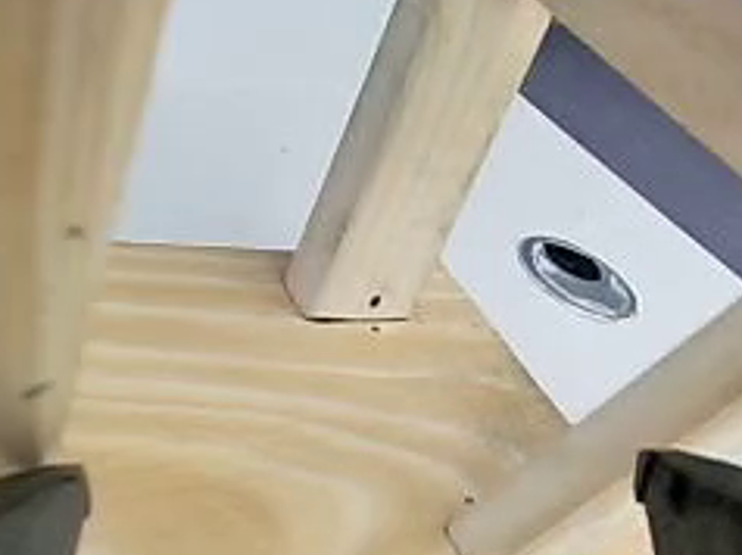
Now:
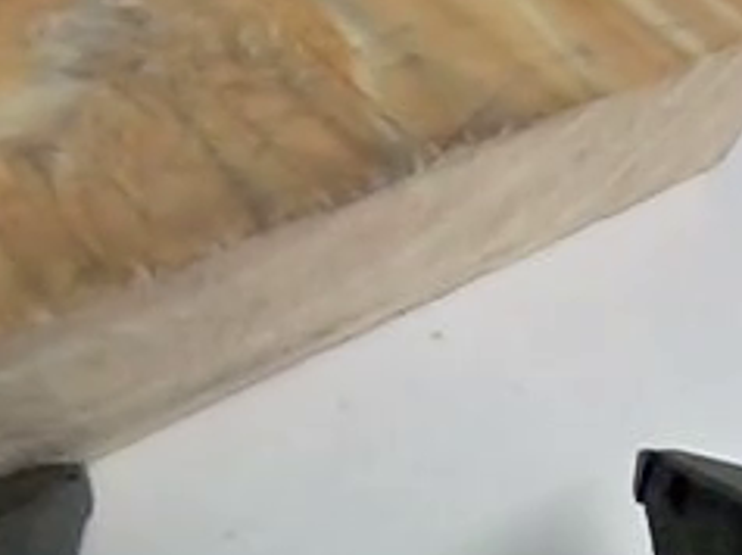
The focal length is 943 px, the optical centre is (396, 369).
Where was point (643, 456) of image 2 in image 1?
on the gripper
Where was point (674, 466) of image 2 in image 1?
on the gripper
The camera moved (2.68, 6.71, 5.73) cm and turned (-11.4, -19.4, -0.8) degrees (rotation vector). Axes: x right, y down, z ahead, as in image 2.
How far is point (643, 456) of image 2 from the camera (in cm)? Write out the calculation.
Same point in image 1: it moves with the camera, so can't triangulate
Estimated depth ≈ 9.7 cm
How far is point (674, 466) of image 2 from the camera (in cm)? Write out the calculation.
Same point in image 1: it moves with the camera, so can't triangulate
Estimated depth ≈ 9.1 cm
